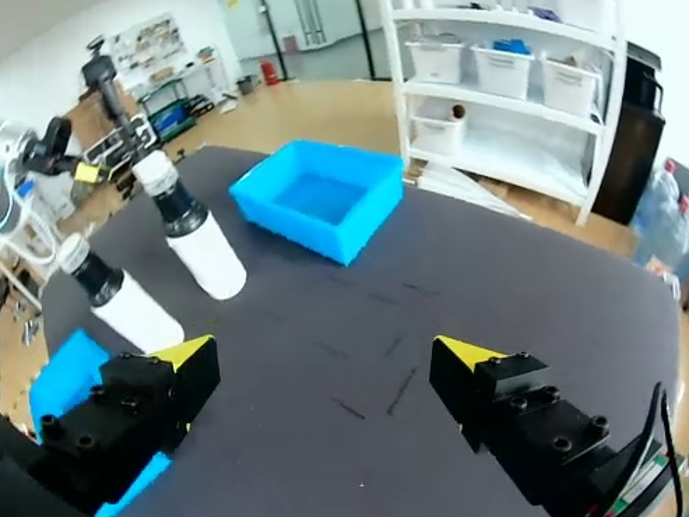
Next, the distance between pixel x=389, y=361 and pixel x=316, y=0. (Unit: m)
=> 4.22 m
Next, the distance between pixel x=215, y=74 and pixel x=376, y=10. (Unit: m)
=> 2.78 m
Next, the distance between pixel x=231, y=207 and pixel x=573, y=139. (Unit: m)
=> 1.84 m
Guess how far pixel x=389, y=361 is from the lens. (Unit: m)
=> 0.30 m
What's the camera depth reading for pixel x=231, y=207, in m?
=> 0.54 m
